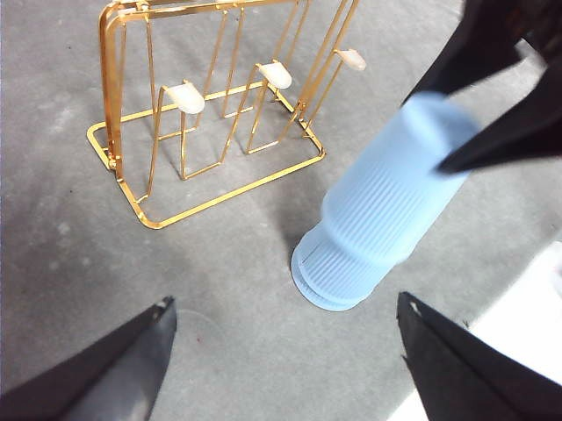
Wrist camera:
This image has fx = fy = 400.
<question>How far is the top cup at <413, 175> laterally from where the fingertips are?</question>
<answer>8 cm right.</answer>
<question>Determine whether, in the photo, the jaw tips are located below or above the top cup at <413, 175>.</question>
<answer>Below.</answer>
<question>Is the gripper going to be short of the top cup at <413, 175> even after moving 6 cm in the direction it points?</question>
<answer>Yes.</answer>
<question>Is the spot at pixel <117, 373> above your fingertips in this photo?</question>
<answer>No.</answer>
